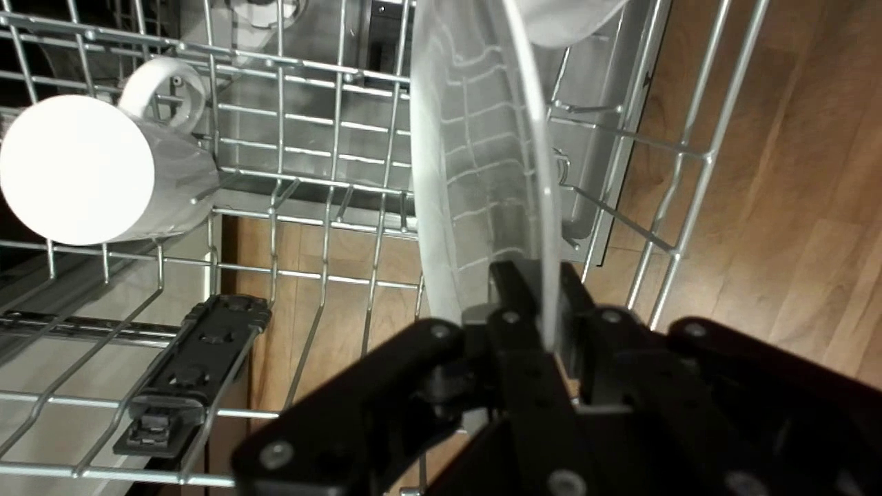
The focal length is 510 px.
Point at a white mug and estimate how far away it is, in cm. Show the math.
Location: (108, 171)
Edges: (97, 99), (117, 241)
Size in the image = sqrt((117 - 97)**2 + (241 - 99)**2) = 143 px
Physical size ~ 7.7 cm
Depth = focal length * physical size / size in the image = 510 * 7.7 / 143 = 27.5 cm
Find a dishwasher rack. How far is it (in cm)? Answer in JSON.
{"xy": [105, 45], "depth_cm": 34.0}
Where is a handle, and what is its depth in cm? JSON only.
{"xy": [163, 67], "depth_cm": 29.5}
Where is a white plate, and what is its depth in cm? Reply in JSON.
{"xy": [485, 173], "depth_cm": 21.3}
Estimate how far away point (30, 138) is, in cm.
27.1
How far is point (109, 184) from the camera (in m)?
0.28
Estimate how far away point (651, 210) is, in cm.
103.0
